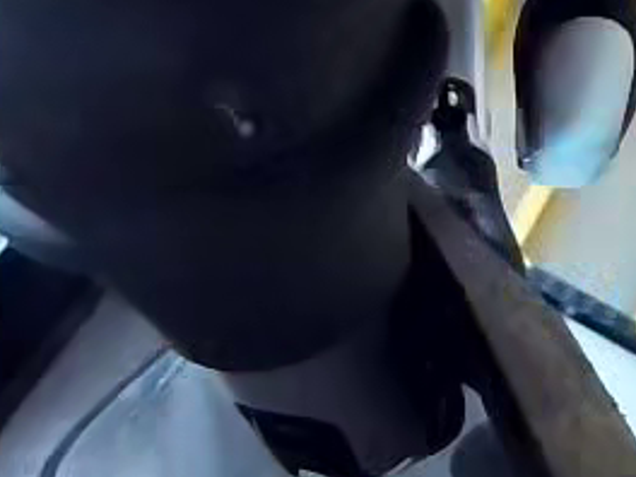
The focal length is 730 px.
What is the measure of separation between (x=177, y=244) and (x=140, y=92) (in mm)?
19

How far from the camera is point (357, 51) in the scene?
0.216 feet

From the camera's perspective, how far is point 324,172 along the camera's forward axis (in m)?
0.073

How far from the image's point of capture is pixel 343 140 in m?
0.071

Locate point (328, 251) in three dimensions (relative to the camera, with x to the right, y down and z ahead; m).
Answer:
(0.001, 0.001, 0.082)

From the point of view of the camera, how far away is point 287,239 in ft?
0.257

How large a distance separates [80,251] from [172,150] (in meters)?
0.016

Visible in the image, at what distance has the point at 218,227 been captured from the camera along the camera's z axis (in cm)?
7.5

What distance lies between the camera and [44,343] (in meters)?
0.215

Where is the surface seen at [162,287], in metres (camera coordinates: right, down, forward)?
(-0.015, 0.005, 0.079)

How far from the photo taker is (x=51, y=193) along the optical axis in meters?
0.069

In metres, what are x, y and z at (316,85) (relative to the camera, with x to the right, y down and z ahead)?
(0.000, -0.013, 0.065)

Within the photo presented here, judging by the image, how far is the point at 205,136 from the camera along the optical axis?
0.215 feet

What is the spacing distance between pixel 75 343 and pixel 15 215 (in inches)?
5.90

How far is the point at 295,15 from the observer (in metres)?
0.059
